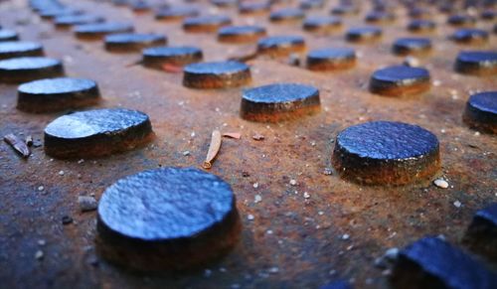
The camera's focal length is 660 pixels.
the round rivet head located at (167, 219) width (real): 25 mm
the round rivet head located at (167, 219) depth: 113 mm
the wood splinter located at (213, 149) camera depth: 148 mm
